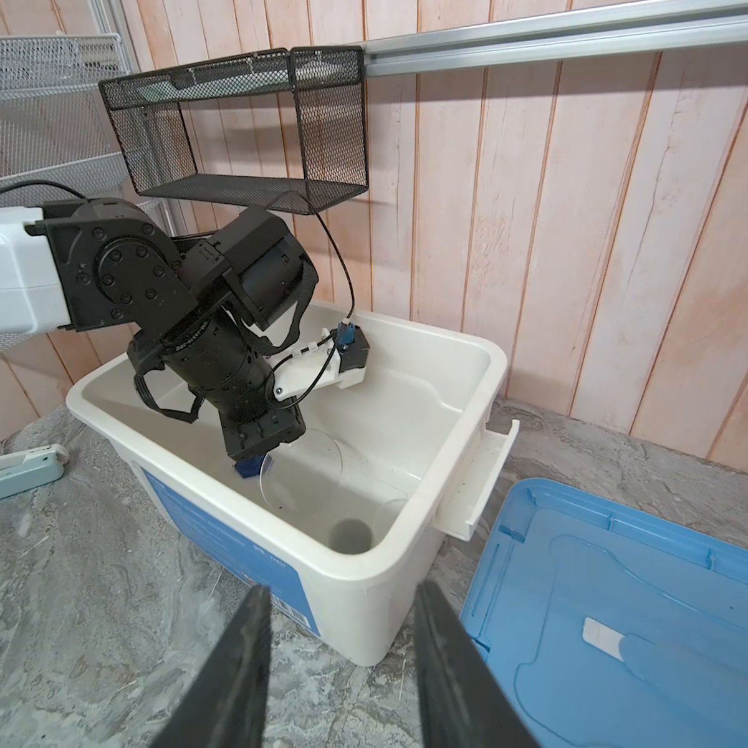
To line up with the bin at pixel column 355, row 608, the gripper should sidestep right.
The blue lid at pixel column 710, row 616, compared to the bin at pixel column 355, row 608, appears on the right side in the image.
